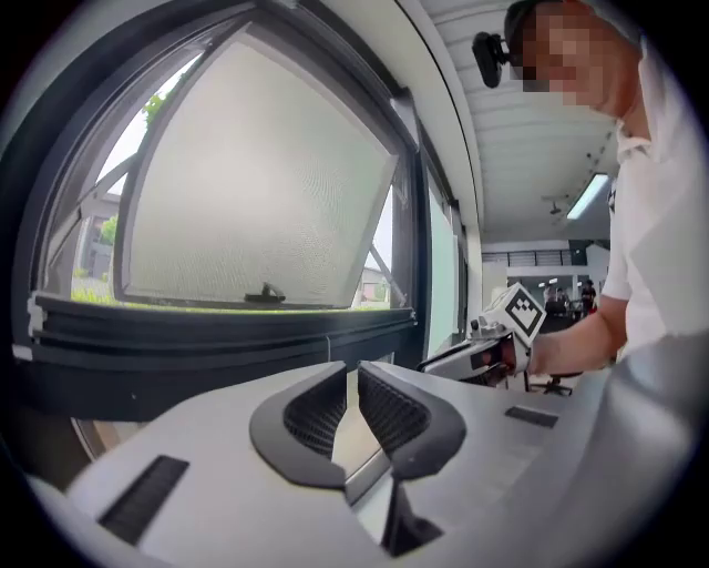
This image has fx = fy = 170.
Which is nearest the camera out of the spot at pixel <363, 217> and the spot at pixel <432, 180>? The spot at pixel <363, 217> is nearer.
Has the spot at pixel <278, 206> got more than 0.3 metres of space between it and the camera? Yes or no? yes
If I'm looking through this camera, how far away is the spot at pixel <487, 331>? Depth: 0.192 metres.
Let me know the depth of the spot at pixel <492, 186>. It's 1.845 metres away.
Quick one: the spot at pixel <296, 241> nearer the lens than the spot at pixel <454, 418>? Yes or no? no
